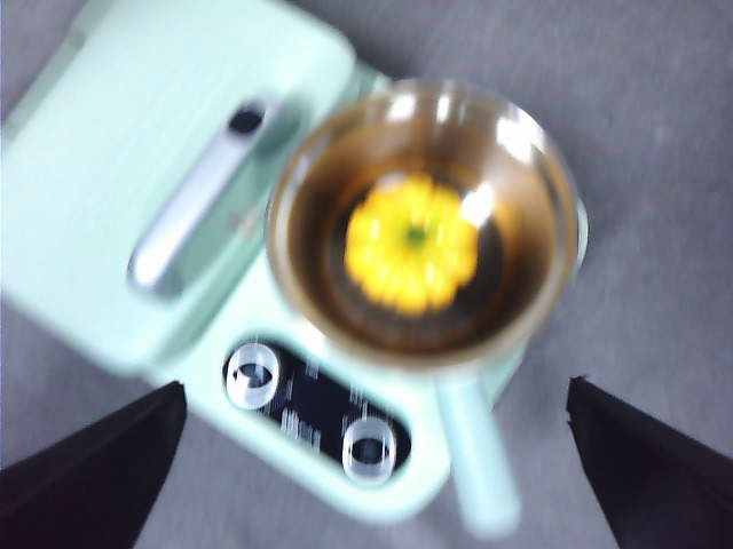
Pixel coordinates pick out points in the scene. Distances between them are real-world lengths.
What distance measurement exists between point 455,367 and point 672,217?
0.823 ft

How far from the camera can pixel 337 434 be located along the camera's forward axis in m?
0.33

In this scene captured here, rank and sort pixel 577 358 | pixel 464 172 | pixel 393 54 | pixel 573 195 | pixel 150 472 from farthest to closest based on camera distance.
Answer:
pixel 393 54, pixel 577 358, pixel 464 172, pixel 573 195, pixel 150 472

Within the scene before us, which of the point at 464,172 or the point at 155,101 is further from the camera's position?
the point at 155,101

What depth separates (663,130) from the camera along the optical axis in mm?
397

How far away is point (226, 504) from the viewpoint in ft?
1.25

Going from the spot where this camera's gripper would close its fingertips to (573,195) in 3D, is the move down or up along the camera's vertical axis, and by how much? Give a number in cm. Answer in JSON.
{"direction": "up", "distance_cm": 6.7}

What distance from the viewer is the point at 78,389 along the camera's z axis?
393 millimetres

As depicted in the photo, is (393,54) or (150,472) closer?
(150,472)

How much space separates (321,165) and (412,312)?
0.09 m

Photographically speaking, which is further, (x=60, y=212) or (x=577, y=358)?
(x=577, y=358)

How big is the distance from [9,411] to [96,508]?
386mm

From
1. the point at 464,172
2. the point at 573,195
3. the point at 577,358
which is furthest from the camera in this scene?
the point at 577,358

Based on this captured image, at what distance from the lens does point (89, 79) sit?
12.72 inches

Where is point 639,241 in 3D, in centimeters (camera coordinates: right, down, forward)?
(19.8, -2.3, 38.9)

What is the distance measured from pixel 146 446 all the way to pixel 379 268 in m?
0.20

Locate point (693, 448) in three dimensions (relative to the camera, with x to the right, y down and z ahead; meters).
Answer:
(0.054, 0.030, 0.088)

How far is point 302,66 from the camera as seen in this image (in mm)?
314

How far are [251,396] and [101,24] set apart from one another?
0.25 meters

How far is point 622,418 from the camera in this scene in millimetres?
99

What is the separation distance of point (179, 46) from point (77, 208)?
11.8 centimetres

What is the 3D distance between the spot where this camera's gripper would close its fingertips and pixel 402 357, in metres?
0.13

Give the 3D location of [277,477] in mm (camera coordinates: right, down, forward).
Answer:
(-72, 151, 381)

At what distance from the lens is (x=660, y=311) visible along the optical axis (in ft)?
1.26

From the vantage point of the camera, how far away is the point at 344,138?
262 mm

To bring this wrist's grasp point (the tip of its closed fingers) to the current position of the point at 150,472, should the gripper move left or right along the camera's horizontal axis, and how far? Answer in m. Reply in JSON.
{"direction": "left", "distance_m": 0.047}

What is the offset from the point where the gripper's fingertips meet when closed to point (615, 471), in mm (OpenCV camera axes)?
(46, 9, -22)
